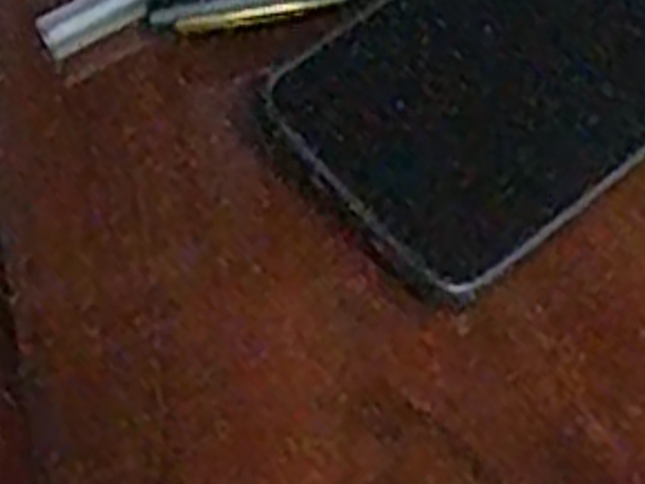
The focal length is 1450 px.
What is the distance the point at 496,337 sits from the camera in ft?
1.105

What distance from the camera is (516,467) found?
1.045 feet

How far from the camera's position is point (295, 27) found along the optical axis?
15.40 inches

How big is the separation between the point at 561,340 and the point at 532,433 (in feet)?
0.082

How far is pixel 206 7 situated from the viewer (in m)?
0.395

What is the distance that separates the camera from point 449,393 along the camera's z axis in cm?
32.9

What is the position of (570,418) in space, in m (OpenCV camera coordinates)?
(0.056, 0.040, 0.325)

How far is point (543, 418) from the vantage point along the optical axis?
1.066ft

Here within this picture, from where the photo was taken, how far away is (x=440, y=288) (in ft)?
1.124

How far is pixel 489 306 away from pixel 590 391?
31 millimetres

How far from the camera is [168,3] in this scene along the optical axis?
0.396 m

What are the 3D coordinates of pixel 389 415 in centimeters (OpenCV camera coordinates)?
(1.5, 3.9, 32.6)

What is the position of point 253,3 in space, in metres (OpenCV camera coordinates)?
(-0.019, -0.066, 0.398)

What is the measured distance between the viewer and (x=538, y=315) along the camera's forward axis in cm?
33.8
